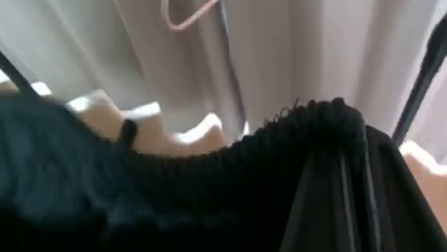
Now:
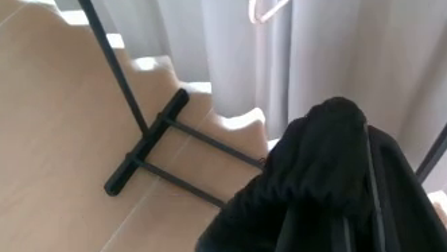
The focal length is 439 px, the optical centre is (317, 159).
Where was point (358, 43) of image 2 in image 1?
[298, 26]
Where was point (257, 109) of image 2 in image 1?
[211, 115]
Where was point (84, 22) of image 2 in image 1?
out of view
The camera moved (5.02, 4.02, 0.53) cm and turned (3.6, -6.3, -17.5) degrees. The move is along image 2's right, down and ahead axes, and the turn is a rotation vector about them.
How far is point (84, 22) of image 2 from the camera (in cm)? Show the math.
Match in image 1: out of view, so can't triangulate
Estimated depth: about 156.4 cm
